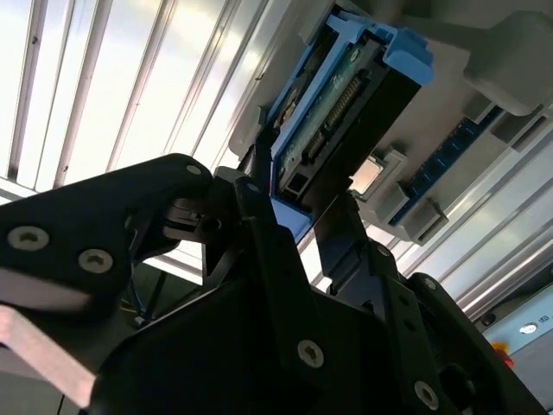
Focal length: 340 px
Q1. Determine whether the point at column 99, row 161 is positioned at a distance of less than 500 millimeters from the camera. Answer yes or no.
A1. yes

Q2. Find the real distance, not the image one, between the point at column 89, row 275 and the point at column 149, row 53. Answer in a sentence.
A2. distance from the point at column 89, row 275 to the point at column 149, row 53 is roughly 245 millimeters

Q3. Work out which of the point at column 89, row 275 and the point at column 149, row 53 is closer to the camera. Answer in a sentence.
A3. Comparing the point at column 89, row 275 with the point at column 149, row 53, the nearer to the camera is the point at column 89, row 275.

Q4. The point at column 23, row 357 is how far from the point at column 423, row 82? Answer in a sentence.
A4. The straight-line distance between the point at column 423, row 82 and the point at column 23, row 357 is 127 millimeters.

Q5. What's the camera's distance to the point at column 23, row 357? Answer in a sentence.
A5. The distance between the lens and the point at column 23, row 357 is 63 millimeters.

